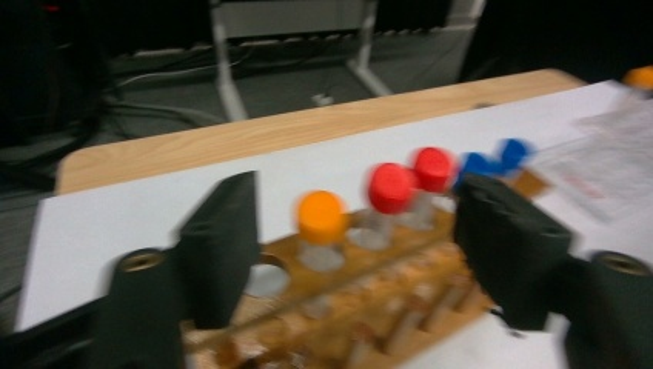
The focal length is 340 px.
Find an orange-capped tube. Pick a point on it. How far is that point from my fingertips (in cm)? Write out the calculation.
Where the fingertips would meet: pixel (354, 207), depth ≈ 11.4 cm
Orange-capped tube: pixel (322, 223), depth ≈ 13.6 cm
Ahead = object depth − fingertip depth = 13.6 − 11.4 = 2.2 cm
Right of the fingertips ≈ -1.1 cm
Down from the fingertips ≈ 0.8 cm
Total distance = √(ahead² + right² + down²) = √(2.2² + (-1.1)² + 0.8²) = 2.6 cm
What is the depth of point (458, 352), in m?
0.222
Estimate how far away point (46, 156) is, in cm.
115.7
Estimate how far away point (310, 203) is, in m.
0.141
